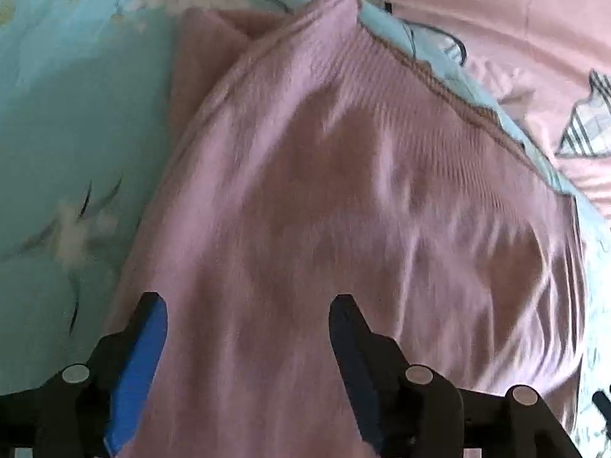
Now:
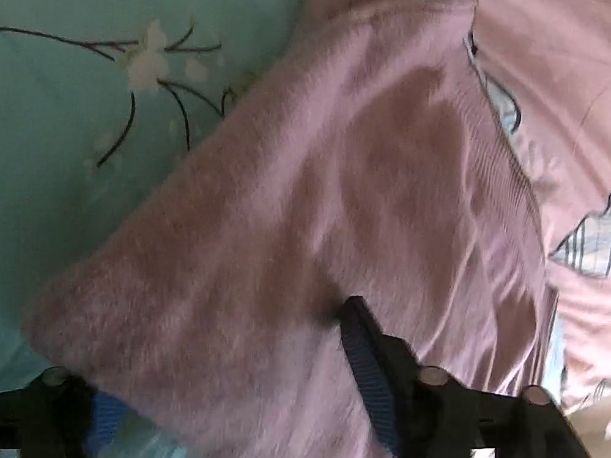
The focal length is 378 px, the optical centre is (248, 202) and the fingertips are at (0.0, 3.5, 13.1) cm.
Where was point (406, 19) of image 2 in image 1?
[267, 66]
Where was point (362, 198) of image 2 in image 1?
[271, 271]
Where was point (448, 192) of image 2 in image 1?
[364, 215]
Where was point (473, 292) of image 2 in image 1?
[436, 279]
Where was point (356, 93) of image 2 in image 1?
[238, 176]
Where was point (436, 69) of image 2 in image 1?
[328, 82]
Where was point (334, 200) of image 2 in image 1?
[241, 288]
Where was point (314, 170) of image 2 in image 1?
[211, 274]
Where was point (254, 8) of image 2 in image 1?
[130, 135]
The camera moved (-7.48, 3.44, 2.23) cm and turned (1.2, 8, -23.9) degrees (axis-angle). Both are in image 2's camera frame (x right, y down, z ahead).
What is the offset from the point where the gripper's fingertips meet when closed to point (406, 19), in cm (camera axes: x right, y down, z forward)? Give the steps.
Match in image 1: (267, 66)
Lens distortion: too large to triangulate
Depth ≈ 17.3 cm
Right of the camera ≈ 8.5 cm
Down from the camera ≈ -9.9 cm
From the fingertips = (right, down, depth) - fingertips = (8.5, -9.9, 17.3) - (0.0, 3.5, 13.1) = (8.5, -13.4, 4.2) cm
Is that point where the fingertips would close? no
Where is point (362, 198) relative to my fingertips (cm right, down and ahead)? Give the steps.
Match in image 1: (271, 271)
Lens distortion: small
Corrected for the turn = (271, 271) rotated by (-1.2, -8, 23.9) degrees = (188, 272)
Parallax in x = 188 - 362 = -174 px
Pixels from centre = 188 - 248 = -60 px
Depth = (focal length · move right - pixels from centre · move ahead) / parallax = (378 · (-7.48) - (-60) · 2.23) / (-174) = (-2827.44 - (-133.8)) / (-174) = -2693.64 / (-174) = 15.5 cm
Right of the camera = (x - centre x) · depth / focal length = (362 - 248) · 15.5 / 378 = 4.7 cm
Down from the camera = (y - centre y) · depth / focal length = (198 - 202) · 15.5 / 378 = -0.2 cm
From the fingertips = (right, down, depth) - fingertips = (4.7, -0.2, 15.5) - (0.0, 3.5, 13.1) = (4.7, -3.7, 2.4) cm
Is that point where the fingertips would close? no
